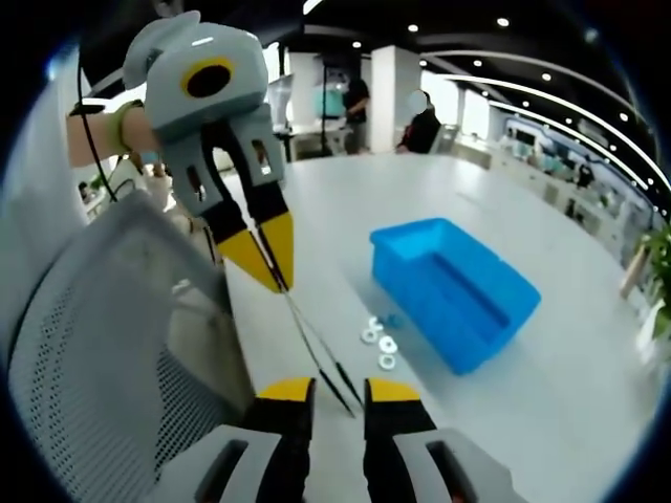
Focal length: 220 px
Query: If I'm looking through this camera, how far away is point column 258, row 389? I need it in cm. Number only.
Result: 15.4
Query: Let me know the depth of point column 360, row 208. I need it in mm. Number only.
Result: 410
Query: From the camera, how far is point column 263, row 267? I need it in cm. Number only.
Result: 13.3
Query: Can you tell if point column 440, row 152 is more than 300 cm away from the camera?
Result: no
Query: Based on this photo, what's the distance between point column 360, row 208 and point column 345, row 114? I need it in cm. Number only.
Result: 200.1
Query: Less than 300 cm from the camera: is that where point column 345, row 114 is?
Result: yes
